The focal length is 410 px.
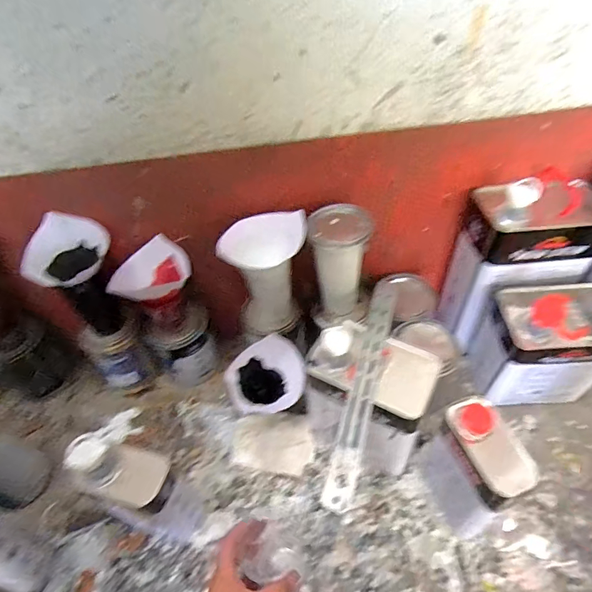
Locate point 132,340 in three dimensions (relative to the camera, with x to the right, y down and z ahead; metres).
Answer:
(-0.276, 0.074, 0.686)

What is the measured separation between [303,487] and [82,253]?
0.492m

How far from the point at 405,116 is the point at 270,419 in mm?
482

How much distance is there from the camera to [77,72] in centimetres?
45.1

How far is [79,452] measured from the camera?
1.494 feet

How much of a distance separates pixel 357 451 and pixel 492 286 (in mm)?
341

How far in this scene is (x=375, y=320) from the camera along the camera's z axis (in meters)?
0.585

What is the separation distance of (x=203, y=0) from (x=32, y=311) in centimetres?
54.7

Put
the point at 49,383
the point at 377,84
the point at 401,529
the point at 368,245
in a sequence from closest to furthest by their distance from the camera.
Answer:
the point at 377,84 < the point at 401,529 < the point at 368,245 < the point at 49,383

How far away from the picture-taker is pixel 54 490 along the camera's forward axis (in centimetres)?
63.0

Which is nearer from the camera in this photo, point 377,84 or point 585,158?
point 377,84

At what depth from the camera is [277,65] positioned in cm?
47.4

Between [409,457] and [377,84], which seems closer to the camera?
[377,84]

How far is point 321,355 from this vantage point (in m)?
0.555

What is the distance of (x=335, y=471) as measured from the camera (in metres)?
0.445

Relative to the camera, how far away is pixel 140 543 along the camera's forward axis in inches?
22.96

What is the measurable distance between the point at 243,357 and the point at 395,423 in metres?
0.250

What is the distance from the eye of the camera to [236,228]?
1.927 ft

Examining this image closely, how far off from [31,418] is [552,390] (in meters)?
0.869

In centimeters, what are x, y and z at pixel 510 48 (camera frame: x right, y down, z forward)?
(25.6, -29.5, 48.4)

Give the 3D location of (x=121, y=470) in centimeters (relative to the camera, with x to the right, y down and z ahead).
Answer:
(-20.5, 20.4, 47.6)

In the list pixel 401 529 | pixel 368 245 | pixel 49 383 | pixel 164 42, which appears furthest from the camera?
pixel 49 383

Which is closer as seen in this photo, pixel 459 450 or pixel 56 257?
pixel 459 450
